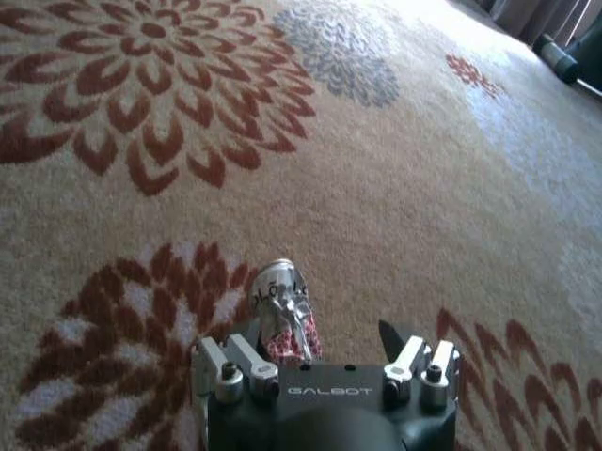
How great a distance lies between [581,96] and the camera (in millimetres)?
1474

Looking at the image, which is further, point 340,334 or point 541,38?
point 541,38

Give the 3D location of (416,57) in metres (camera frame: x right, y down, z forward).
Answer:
(0.331, -0.381, 0.899)

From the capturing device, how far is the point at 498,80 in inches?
42.42

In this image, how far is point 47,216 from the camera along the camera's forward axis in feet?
0.891

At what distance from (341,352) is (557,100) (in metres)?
1.470

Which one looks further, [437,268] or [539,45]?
[539,45]

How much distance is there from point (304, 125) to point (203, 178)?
0.198 m

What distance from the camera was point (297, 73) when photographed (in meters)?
0.584

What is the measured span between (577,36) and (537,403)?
6.870 feet

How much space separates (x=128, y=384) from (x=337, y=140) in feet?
1.279

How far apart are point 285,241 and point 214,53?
322 millimetres

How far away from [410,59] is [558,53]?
1368mm

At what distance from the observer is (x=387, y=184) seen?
1.592ft

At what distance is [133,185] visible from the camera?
12.63 inches

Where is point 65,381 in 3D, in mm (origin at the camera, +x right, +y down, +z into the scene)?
(-168, 80, 214)

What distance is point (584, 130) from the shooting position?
1.129 meters

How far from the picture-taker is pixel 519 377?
0.362 meters

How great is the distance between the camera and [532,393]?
35.6 cm

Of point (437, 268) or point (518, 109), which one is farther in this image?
point (518, 109)

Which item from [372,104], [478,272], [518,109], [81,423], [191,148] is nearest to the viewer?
[81,423]

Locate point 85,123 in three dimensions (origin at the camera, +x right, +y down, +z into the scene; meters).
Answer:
(-0.248, -0.090, 0.344)

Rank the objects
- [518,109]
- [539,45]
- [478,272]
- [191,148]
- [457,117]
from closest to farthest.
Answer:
[191,148]
[478,272]
[457,117]
[518,109]
[539,45]
